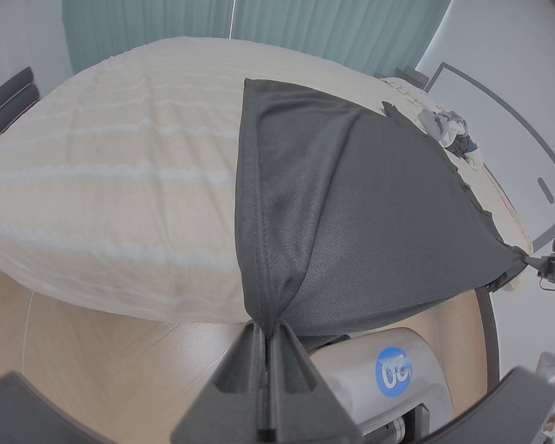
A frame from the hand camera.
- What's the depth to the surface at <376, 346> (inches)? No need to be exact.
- 11 inches
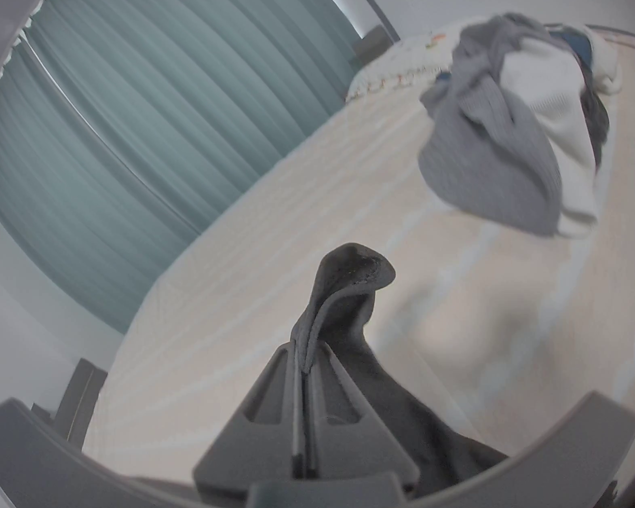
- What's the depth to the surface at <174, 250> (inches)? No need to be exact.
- 54 inches
